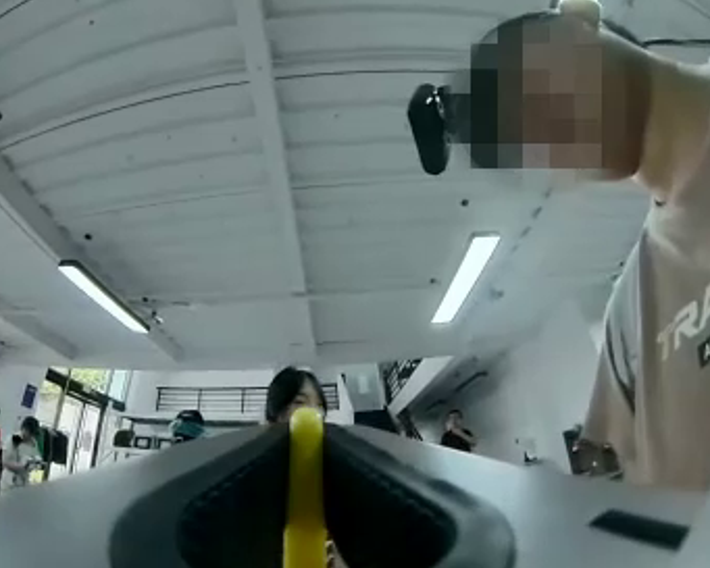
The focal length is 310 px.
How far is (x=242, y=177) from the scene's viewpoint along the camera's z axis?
182.4 cm

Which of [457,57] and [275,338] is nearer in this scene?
[457,57]

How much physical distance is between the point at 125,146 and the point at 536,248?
3432 millimetres

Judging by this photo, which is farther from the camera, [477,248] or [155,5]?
[477,248]

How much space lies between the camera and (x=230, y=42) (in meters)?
1.161

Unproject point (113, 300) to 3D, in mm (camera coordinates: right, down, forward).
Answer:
(-2005, 158, 2166)

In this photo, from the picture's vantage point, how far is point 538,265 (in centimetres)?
313.9

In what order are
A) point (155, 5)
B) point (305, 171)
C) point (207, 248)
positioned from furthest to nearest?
point (207, 248)
point (305, 171)
point (155, 5)

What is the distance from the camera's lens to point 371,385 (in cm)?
878.0

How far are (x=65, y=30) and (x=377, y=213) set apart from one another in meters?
2.183

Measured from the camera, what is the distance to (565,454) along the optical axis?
3.720m

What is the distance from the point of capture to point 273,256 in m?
2.511

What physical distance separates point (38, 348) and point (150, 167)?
4428mm

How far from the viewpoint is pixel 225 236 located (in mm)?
2227

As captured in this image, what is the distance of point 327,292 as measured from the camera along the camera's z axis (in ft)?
9.887

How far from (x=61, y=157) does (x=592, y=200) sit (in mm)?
4032

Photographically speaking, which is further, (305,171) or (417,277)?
(417,277)

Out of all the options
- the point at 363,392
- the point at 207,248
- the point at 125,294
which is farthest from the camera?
the point at 363,392

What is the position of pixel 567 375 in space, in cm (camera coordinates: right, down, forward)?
(284.5, 121.3, 384.2)

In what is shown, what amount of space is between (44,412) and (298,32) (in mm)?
7711

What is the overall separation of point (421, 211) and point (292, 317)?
1829 mm

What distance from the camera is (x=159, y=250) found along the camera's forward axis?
2234 millimetres

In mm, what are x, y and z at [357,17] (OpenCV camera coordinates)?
(52, -1219, 1185)
